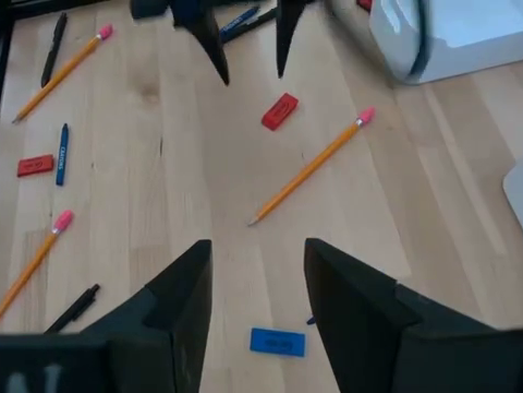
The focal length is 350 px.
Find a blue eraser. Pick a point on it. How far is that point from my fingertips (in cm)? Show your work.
Where the fingertips would meet: at (262, 255), depth ≈ 10.9 cm
Blue eraser: at (277, 341), depth ≈ 32.8 cm
Ahead = object depth - fingertip depth = 32.8 - 10.9 = 21.9 cm
Right of the fingertips ≈ 3.5 cm
Down from the fingertips ≈ 11.7 cm
Straight-line distance = √(ahead² + right² + down²) = √(21.9² + 3.5² + 11.7²) = 25.1 cm
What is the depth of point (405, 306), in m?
0.066
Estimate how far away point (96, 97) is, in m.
0.483
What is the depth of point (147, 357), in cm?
4.6
